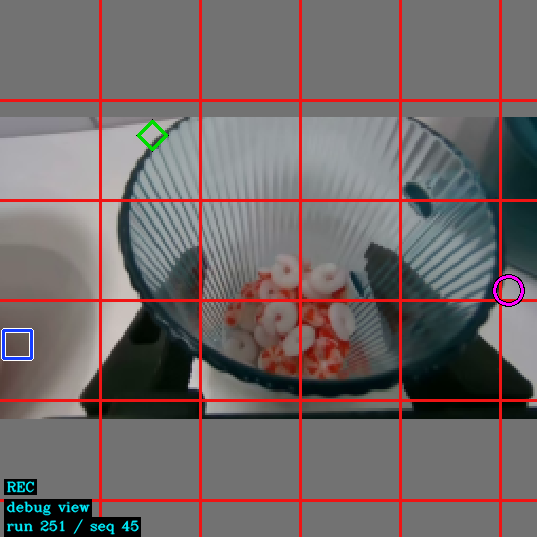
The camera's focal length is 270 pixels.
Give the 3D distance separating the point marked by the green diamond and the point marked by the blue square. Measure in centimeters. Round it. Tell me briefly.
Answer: Somewhere around 19 centimeters.
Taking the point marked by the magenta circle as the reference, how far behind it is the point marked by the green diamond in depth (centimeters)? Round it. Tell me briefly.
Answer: Around 8 centimeters, I think.
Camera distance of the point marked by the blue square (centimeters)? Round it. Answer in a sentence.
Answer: Its depth is about 16 centimeters.
